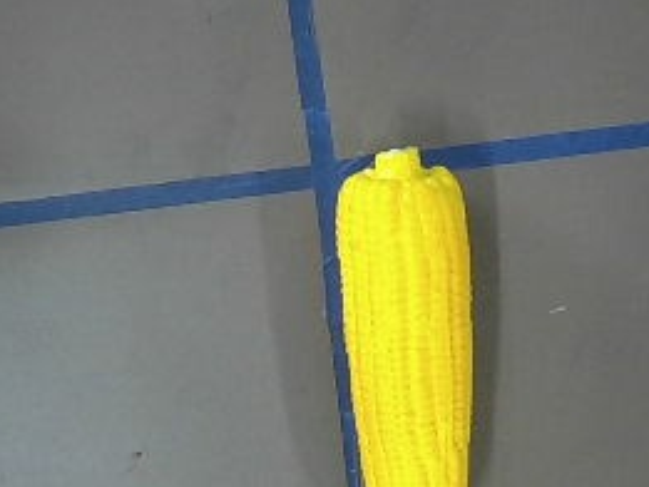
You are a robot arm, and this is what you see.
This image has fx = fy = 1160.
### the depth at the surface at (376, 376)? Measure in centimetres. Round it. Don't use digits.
forty-five centimetres

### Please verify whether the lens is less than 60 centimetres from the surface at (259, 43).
yes

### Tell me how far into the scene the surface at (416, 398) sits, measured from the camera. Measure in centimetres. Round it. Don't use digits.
forty-four centimetres

